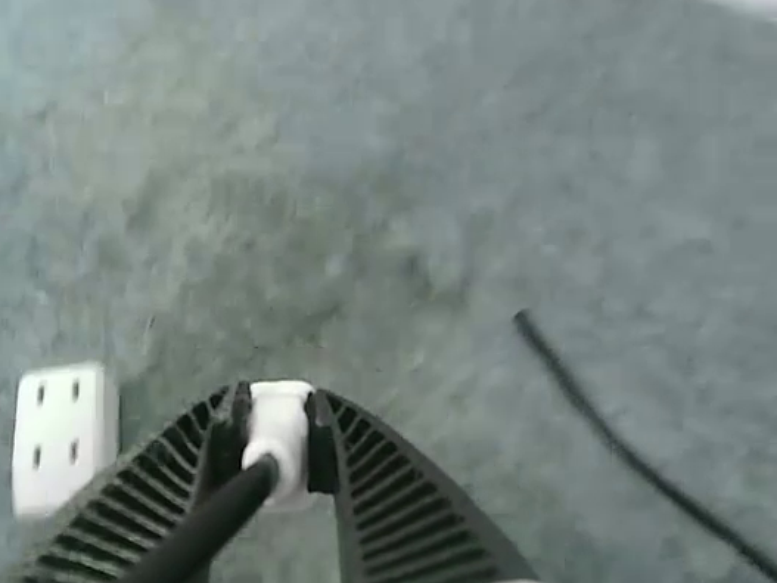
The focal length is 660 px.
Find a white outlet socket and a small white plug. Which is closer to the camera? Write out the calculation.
White outlet socket: at (64, 437), depth: about 22.4 cm
Small white plug: at (280, 440), depth: about 11.7 cm
Depths: 11.7 < 22.4
Answer: small white plug
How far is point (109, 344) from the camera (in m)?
0.26
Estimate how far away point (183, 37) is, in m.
0.36
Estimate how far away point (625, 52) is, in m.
0.36
